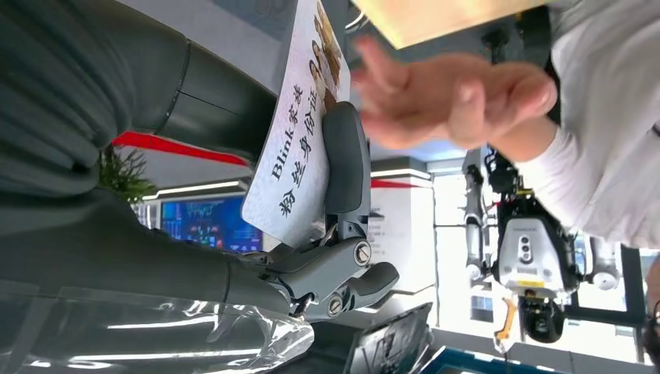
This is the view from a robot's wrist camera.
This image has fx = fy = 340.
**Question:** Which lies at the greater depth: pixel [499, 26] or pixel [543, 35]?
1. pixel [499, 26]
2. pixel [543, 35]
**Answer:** 1

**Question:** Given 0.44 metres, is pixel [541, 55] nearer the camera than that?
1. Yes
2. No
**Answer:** 2

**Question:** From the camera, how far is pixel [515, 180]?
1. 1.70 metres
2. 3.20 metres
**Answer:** 1

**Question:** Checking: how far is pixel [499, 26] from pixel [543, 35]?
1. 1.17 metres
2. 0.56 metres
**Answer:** 1

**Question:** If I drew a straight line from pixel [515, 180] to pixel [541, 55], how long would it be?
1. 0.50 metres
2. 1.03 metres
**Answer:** 2

